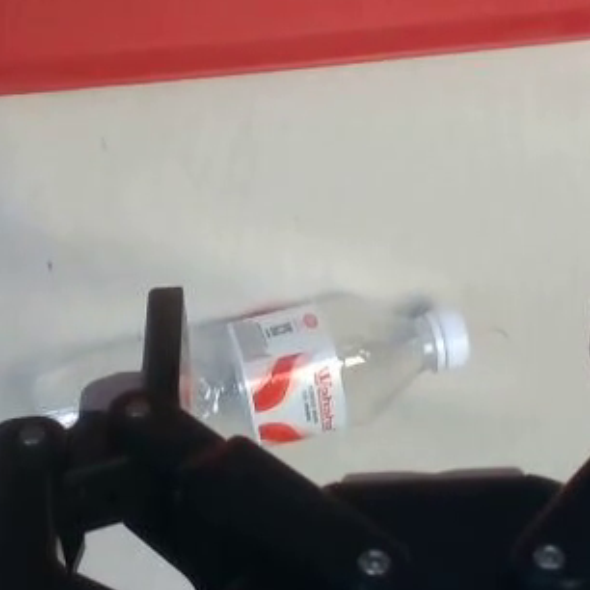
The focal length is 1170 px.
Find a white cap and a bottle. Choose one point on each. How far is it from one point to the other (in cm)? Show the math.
White cap: at (446, 324), depth ≈ 60.5 cm
Bottle: at (305, 371), depth ≈ 58.2 cm
Difference across the image ≈ 7.8 cm
Depth difference = 60.5 - 58.2 = 2.3 cm
Total distance = sqrt(difference across the image^2 + depth difference^2) = sqrt(7.8^2 + 2.3^2) = 8.1 cm
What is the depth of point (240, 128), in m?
0.55
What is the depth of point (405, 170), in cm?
58.2
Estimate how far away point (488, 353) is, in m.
0.68
